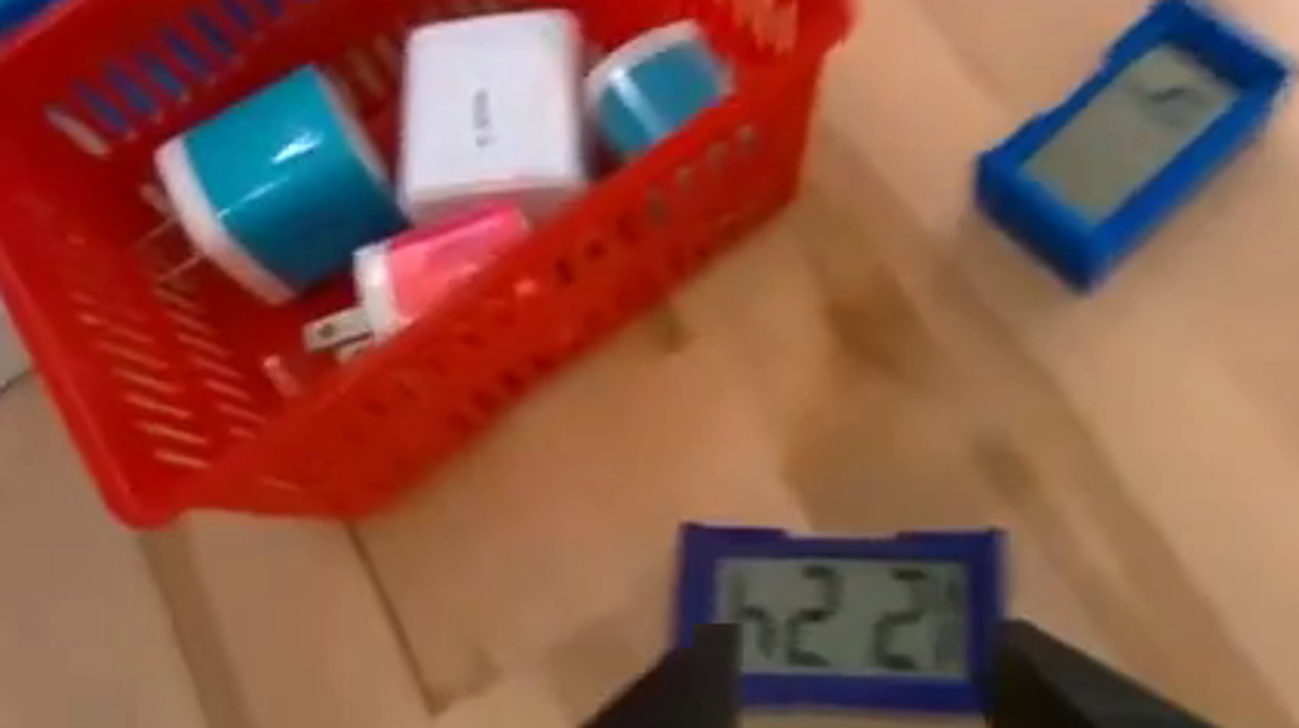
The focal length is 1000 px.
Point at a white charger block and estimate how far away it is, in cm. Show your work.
Pixel: (495, 145)
Edge pixels: (403, 116), (581, 116)
Apparent size = 581 - 403 = 178 px
Real size ≈ 3.8 cm
Distance = focal length * real size / apparent size = 1000 * 3.8 / 178 = 21.3 cm
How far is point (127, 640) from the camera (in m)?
0.22
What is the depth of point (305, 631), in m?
0.22
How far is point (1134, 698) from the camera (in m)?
0.09
